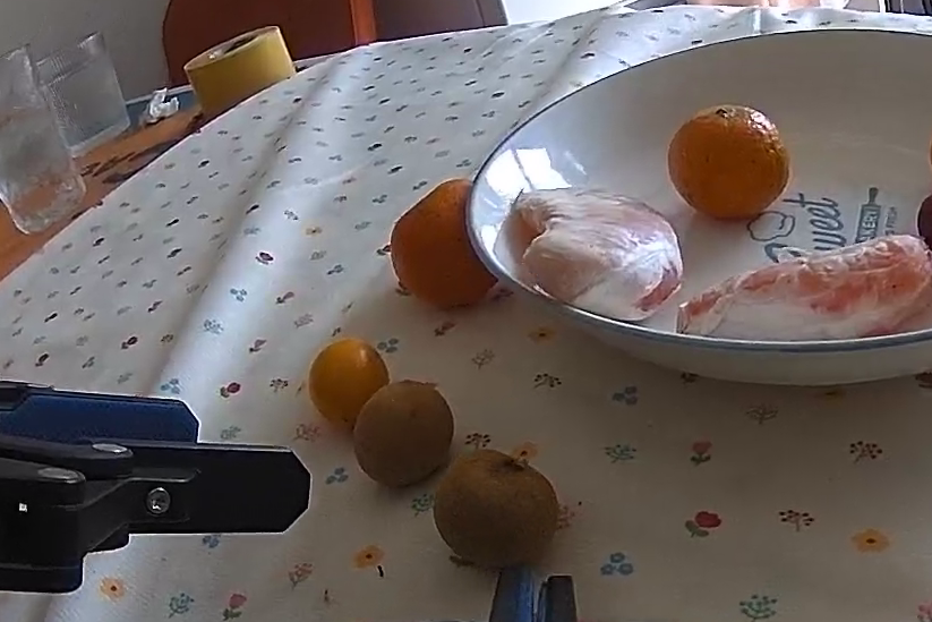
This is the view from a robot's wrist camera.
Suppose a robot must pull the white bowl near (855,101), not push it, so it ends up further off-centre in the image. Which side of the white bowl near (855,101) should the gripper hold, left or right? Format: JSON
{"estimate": "right"}

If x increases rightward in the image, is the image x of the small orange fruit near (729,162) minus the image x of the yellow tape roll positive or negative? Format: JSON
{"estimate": "positive"}

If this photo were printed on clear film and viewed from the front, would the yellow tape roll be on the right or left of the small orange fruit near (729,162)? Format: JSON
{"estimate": "left"}

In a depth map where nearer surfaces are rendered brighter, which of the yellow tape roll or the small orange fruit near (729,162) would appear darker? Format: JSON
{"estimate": "the yellow tape roll"}

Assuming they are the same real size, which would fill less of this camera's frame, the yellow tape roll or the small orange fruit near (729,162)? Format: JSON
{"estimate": "the yellow tape roll"}

